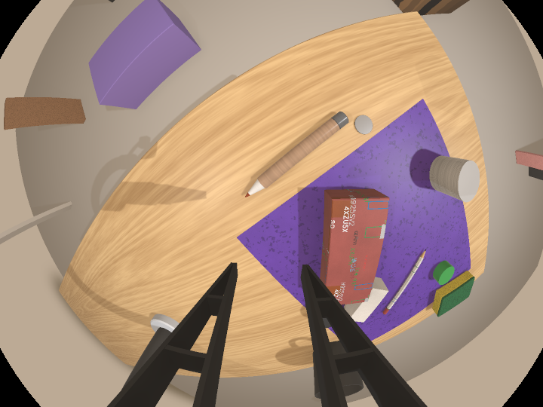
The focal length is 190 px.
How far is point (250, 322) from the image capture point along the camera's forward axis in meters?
0.28

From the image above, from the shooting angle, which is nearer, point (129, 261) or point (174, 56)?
point (129, 261)

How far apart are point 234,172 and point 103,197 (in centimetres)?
171.8

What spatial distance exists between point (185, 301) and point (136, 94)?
1.22 m

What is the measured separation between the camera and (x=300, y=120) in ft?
0.62

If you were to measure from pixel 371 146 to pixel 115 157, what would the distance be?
63.25 inches

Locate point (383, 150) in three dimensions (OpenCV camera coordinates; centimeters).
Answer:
(12.9, -6.1, 18.9)

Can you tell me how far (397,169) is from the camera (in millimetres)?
194

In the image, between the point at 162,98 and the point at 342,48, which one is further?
the point at 162,98

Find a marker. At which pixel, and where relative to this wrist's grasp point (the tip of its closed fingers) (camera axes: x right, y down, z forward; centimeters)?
[299,152], offset (2.9, -8.4, 9.6)

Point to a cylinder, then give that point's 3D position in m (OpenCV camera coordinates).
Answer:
(455, 177), at (0.202, -0.029, 0.140)

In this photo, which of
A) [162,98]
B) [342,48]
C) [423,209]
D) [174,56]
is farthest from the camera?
[162,98]

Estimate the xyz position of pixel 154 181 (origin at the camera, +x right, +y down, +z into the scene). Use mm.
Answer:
(-158, -30, 225)

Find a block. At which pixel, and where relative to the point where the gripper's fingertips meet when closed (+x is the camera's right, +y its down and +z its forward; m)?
[368, 307], offset (0.137, 0.113, 0.128)

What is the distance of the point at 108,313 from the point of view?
0.37 m

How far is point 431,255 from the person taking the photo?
221mm

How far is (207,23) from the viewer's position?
78.2 cm

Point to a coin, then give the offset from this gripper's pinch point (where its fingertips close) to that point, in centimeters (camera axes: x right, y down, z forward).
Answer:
(363, 124), offset (10.3, -12.0, 9.2)

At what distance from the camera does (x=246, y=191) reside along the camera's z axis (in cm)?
21.8

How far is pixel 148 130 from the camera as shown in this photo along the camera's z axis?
101.6cm

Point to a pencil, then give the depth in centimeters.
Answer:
[405, 283], 23.2 centimeters

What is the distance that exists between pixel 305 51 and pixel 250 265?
276 millimetres

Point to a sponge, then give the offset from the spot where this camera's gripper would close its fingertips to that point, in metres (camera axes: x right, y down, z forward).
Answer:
(452, 293), offset (0.331, 0.131, 0.117)
